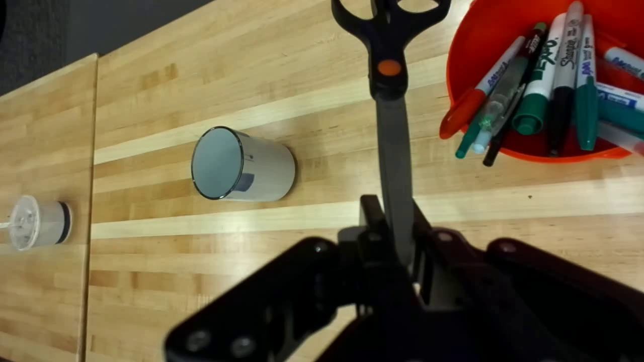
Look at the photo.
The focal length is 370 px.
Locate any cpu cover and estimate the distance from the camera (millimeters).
Not found.
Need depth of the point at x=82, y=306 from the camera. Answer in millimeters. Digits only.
630
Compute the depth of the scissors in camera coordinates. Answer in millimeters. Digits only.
147
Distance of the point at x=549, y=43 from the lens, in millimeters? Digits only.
257
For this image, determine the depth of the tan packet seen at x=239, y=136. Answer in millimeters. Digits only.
Not in the image.
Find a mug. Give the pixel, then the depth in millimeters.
x=265, y=168, 373 mm
